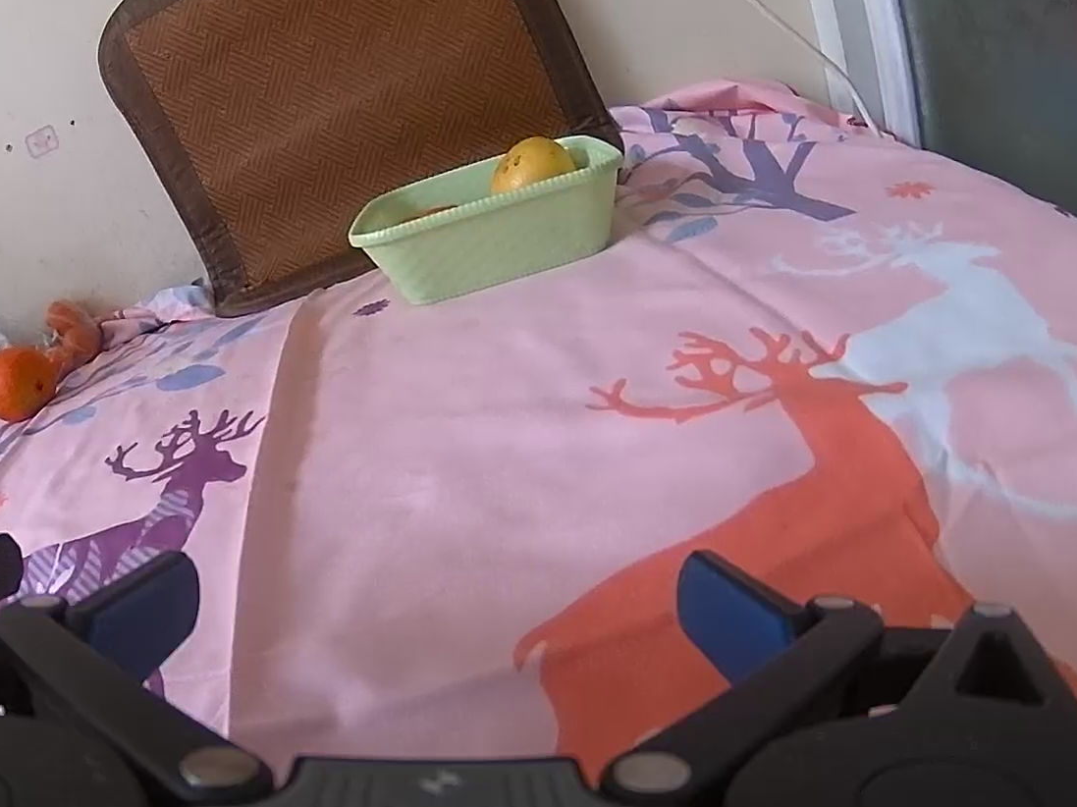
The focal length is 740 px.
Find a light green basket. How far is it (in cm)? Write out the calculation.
Pixel: (530, 230)
Edges: (371, 257), (615, 185)
Span in pixels = √((615 − 371)² + (257 − 185)²) = 254 px
Real span ≈ 14.9 cm
Depth = focal length × real span ÷ span in pixels = 740 × 14.9 ÷ 254 = 43.4 cm
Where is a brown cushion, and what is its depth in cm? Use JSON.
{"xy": [378, 34], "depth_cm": 57.5}
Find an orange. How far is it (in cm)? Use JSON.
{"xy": [18, 380], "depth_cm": 52.1}
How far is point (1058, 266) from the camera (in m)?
0.24
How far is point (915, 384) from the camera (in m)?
0.22
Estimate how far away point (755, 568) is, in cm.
19.2
